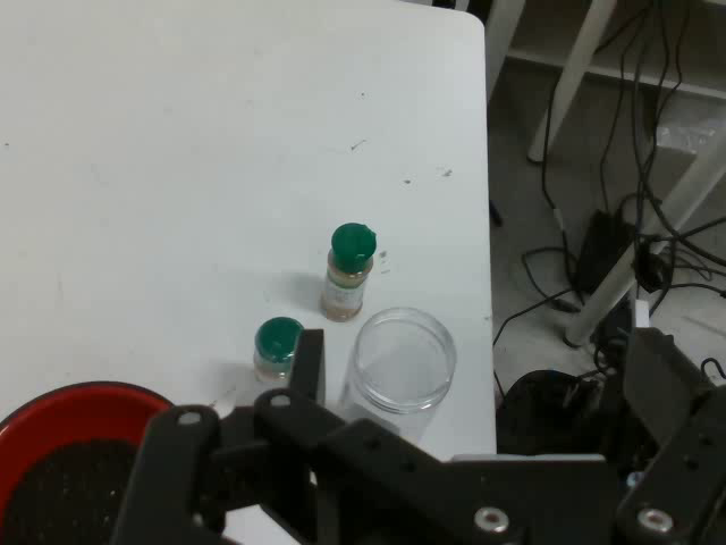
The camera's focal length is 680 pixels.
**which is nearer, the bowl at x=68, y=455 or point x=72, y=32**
bowl at x=68, y=455

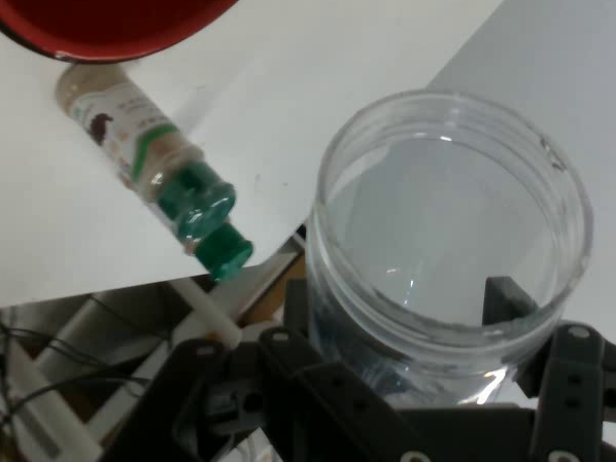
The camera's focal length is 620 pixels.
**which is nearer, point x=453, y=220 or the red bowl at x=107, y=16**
point x=453, y=220

